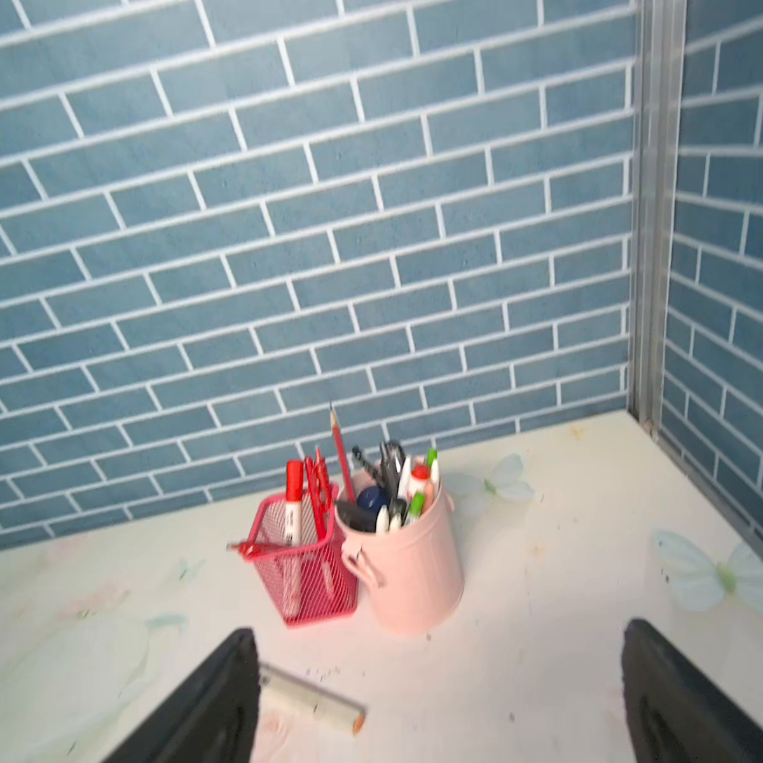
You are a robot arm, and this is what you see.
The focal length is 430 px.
Operator: Could you tell me how far to the left or right the loose pen at (311, 704) is from the fingers? [centimeters] Tell me briefly.
Robot: Maybe 9.8 cm left.
Operator: Looking through the gripper camera, what's the vertical distance between the gripper's aim line and the loose pen at (311, 704)? [centimeters] Answer in a sentence.
Robot: That's 28.1 cm down, gripper frame.
Operator: How far ahead of the fingertips, along the gripper's axis, is the loose pen at (311, 704)? [centimeters] Tell me briefly.
Robot: Approximately 14.6 cm.
